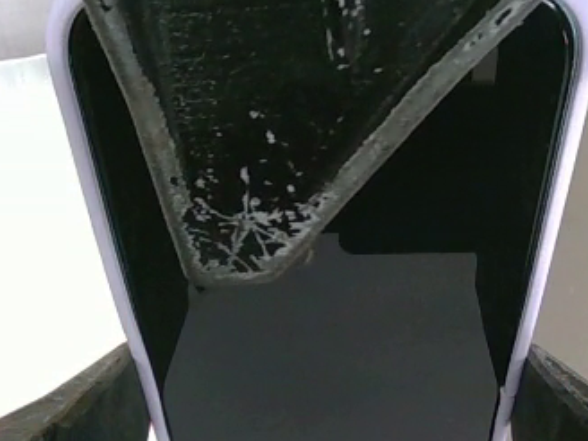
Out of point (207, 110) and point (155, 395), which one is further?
point (155, 395)

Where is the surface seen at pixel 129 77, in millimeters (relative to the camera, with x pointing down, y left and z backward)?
(-15, 17, -77)

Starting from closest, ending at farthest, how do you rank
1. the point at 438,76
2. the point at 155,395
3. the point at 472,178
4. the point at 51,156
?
the point at 438,76 → the point at 472,178 → the point at 155,395 → the point at 51,156

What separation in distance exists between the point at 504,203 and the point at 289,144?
4.4cm

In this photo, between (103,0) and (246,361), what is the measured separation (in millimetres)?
80

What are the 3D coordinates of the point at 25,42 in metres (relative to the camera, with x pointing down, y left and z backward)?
(-0.083, 0.125, -0.344)

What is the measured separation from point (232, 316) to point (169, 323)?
0.012 metres

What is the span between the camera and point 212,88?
7.7cm

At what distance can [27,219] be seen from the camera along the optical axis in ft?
1.101

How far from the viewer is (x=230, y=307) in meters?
0.125

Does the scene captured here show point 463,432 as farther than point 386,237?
Yes

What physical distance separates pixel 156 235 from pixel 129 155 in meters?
0.016

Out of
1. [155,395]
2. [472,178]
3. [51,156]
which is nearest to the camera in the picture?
[472,178]

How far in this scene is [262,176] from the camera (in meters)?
0.083

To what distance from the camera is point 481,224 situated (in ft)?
0.365

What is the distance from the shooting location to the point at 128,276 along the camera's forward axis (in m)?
0.121

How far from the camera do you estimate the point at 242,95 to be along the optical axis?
0.077m

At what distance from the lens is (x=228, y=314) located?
0.126m

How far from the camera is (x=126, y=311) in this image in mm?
126

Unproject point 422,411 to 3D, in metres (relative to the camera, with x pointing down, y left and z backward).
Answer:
(0.039, -0.026, -0.139)

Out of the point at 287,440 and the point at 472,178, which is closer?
the point at 472,178

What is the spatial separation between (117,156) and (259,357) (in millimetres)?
48
